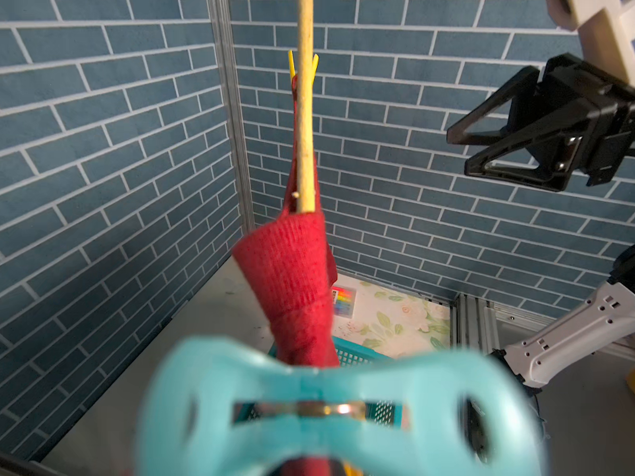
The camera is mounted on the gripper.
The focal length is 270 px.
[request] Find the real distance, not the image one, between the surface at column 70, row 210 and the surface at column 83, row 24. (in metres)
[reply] 0.267 metres.
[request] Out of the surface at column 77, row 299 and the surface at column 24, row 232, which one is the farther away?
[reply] The surface at column 77, row 299.
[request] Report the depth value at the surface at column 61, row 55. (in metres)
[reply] 0.389 metres.
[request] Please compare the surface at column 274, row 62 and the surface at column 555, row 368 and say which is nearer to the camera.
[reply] The surface at column 555, row 368.
